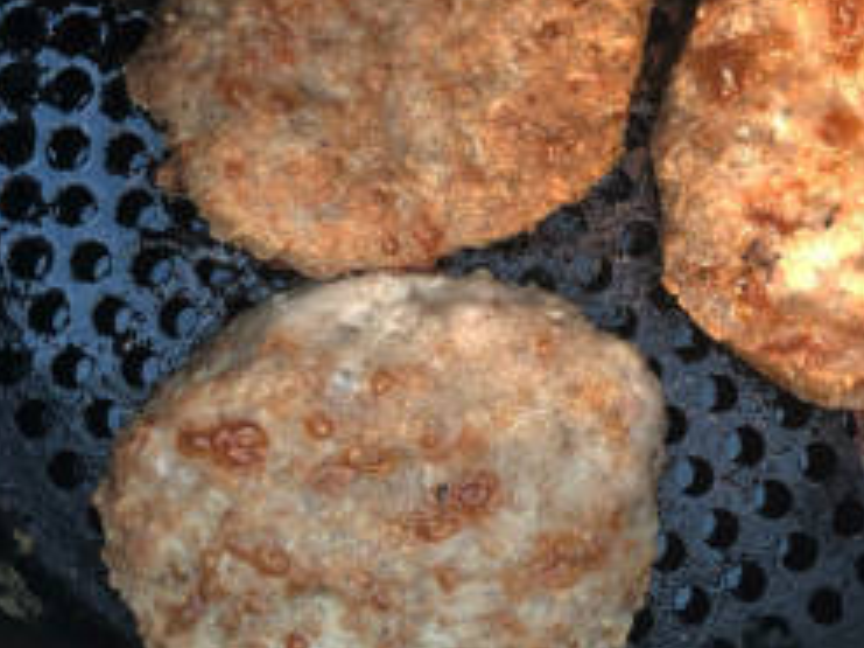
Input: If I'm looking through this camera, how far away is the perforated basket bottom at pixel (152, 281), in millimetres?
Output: ~433 mm.
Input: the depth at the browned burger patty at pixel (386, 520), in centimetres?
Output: ~39.8 cm.
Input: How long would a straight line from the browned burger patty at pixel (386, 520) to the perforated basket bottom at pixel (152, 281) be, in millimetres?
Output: ~63 mm.
